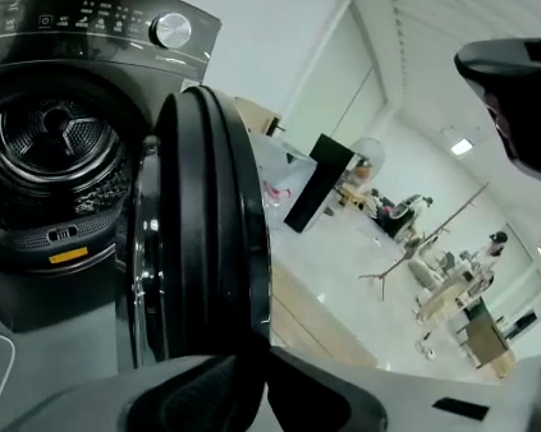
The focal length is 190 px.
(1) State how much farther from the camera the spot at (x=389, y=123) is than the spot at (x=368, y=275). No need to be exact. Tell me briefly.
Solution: Close to 2.2 meters.
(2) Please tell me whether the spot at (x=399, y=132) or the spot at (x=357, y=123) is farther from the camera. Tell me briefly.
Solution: The spot at (x=399, y=132), I'd say.
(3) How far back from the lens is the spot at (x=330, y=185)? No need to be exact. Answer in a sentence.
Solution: Its depth is about 2.0 meters.
